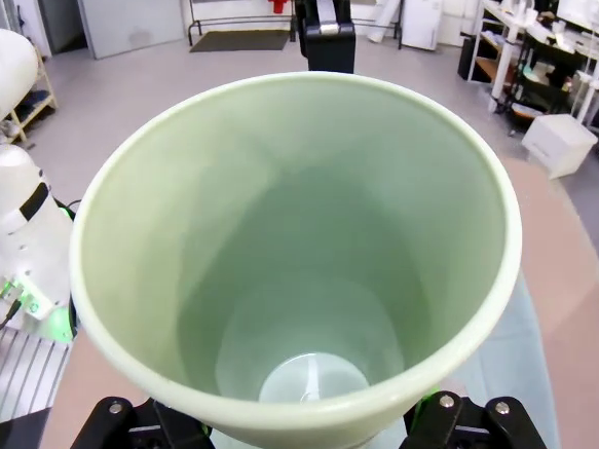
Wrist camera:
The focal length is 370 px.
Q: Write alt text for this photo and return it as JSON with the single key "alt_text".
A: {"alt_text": "Looking down into a pale green container in a workspace with robot equipment"}
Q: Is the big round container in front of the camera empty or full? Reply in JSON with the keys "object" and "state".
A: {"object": "round container", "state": "empty"}
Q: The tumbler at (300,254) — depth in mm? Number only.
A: 143
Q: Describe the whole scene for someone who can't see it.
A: A large pale green container fills most of the view, seen from above so that its inside is visible, with black gripper parts near the bottom edge. Behind it is a room with a grey floor, a dark mat, and cluttered shelves or desks on the right. White robotic equipment with green lights stands on the left.
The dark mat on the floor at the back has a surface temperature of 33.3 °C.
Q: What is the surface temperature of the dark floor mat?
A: 33.3 °C
